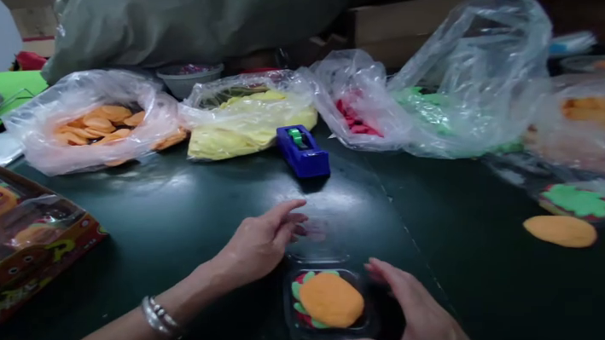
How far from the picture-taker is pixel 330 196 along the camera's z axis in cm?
47.7

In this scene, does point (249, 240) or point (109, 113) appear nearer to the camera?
point (249, 240)

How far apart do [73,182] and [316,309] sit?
1.940ft

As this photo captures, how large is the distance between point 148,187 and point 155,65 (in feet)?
2.061

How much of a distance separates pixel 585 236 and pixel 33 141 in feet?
2.997

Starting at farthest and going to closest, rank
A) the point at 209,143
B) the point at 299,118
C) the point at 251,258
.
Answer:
the point at 299,118 > the point at 209,143 > the point at 251,258

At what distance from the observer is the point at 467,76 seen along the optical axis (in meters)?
0.536

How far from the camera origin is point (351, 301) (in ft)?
0.968

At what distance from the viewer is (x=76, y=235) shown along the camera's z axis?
1.046 ft

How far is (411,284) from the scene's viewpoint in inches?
11.27

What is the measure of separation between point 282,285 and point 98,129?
2.271 feet

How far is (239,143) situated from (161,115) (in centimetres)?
21.3

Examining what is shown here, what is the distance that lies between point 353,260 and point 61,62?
1.032 m

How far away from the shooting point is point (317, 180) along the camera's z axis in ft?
1.735

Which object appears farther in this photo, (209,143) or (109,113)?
(109,113)

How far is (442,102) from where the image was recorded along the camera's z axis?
56.8 cm

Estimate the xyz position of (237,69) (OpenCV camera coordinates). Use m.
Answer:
(-0.280, -0.578, 1.120)

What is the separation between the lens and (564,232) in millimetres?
425

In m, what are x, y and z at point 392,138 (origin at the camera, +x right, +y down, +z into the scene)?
(0.163, -0.081, 0.556)

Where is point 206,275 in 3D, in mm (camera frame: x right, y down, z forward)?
(-92, 134, 252)

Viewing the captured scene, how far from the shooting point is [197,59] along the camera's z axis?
2.864ft

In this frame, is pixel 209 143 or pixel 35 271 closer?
pixel 35 271

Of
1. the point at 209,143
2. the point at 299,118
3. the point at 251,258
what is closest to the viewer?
the point at 251,258
